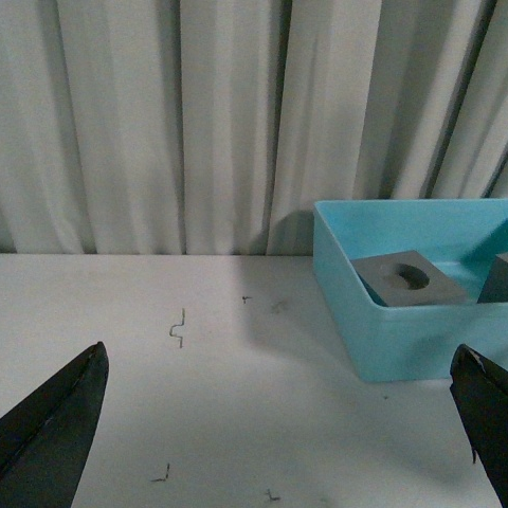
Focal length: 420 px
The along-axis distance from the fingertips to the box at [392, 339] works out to 23 centimetres.
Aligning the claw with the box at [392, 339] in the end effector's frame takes 14 centimetres right and 19 centimetres down.
